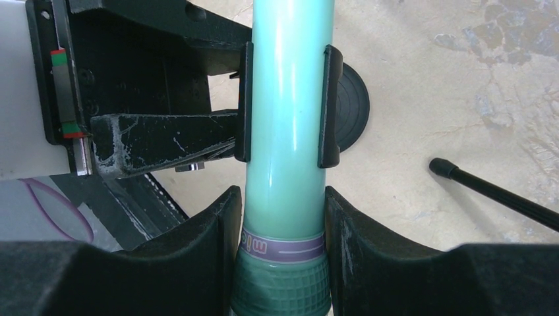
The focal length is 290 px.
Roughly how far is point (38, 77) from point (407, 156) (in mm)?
316

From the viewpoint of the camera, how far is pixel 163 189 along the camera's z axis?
0.396 metres

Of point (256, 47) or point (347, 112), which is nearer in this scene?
point (256, 47)

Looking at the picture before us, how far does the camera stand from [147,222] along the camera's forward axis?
404 mm

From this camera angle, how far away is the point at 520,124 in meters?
0.292

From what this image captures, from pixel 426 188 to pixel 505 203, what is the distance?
8.3 centimetres

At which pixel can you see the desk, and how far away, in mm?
(461,99), 300 mm

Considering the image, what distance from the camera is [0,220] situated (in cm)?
45.8

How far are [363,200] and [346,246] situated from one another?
261mm

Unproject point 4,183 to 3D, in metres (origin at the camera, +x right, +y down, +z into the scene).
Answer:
(-0.442, 0.033, 0.446)

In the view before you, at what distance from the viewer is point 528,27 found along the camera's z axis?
0.912ft

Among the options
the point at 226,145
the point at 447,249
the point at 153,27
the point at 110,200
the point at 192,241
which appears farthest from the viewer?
the point at 110,200

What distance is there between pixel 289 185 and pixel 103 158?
64 mm

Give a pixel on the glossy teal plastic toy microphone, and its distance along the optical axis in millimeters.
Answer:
[283, 99], 104 millimeters

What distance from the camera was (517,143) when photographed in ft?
0.968

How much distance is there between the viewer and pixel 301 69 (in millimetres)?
103

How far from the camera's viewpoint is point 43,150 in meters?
0.094

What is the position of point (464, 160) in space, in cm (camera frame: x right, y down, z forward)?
(19.5, -0.3, 30.8)

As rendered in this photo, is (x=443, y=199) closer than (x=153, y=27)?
No
